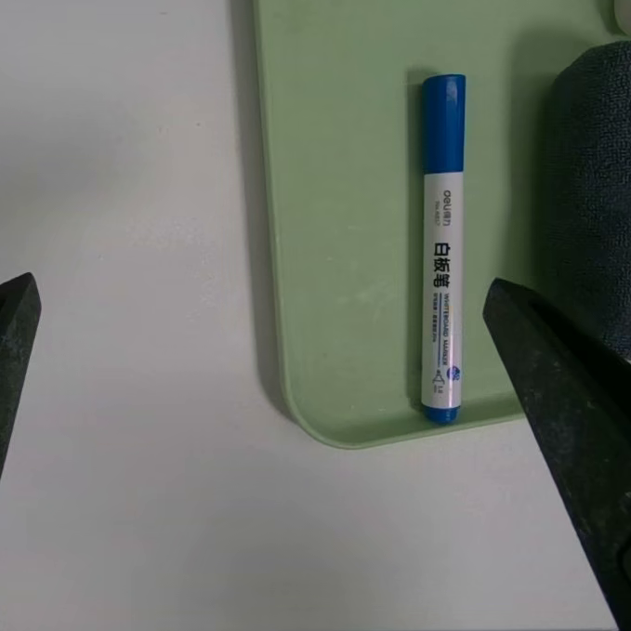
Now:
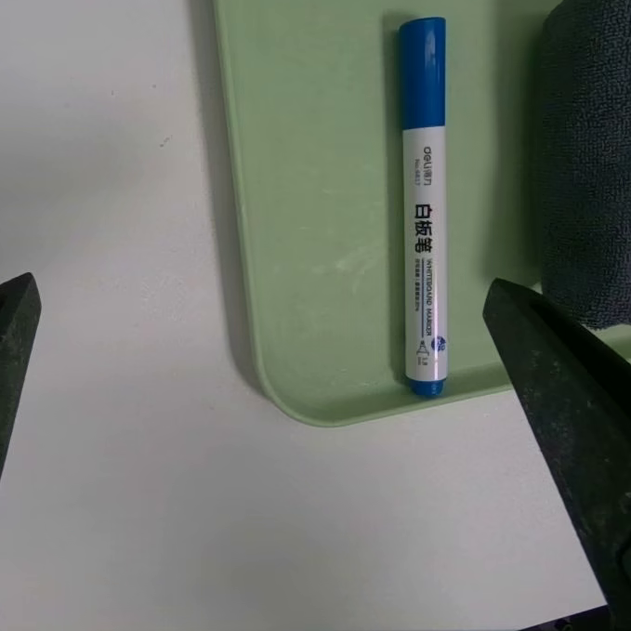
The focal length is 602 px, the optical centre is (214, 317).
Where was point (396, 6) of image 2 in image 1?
[421, 62]
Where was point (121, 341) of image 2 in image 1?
[156, 361]
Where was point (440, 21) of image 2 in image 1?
[461, 78]
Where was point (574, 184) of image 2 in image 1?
[581, 229]
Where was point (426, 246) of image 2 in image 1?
[443, 282]
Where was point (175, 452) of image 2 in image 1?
[202, 468]
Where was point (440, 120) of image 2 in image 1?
[459, 167]
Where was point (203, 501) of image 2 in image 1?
[226, 517]
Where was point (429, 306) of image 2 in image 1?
[446, 337]
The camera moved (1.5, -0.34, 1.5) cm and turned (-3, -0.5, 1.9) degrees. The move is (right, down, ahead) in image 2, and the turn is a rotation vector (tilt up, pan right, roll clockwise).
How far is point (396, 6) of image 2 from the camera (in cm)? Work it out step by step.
Match in image 1: (421, 62)
Lens distortion: small
Without the rotation = (421, 62) rotated by (3, 0.5, -1.9) degrees = (423, 16)
Disparity in x = 423 − 396 = 27 px
Pixels from centre = 423 − 214 = 209 px
Depth = (focal length × move right − pixels from centre × move ahead) ÷ disparity = (602 × 1.5 − 209 × 1.5) ÷ 27 = (903 − 313.5) ÷ 27 = 589.5 ÷ 27 = 21.8 cm
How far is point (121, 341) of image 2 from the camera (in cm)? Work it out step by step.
Match in image 1: (156, 361)
Lens distortion: small
Without the rotation = (156, 361) rotated by (3, 0.5, -1.9) degrees = (162, 331)
Disparity in x = 162 − 121 = 41 px
Pixels from centre = 162 − 214 = -52 px
Depth = (focal length × move right − pixels from centre × move ahead) ÷ disparity = (602 × 1.5 − (-52) × 1.5) ÷ 41 = (903 − (-78)) ÷ 41 = 981 ÷ 41 = 23.9 cm
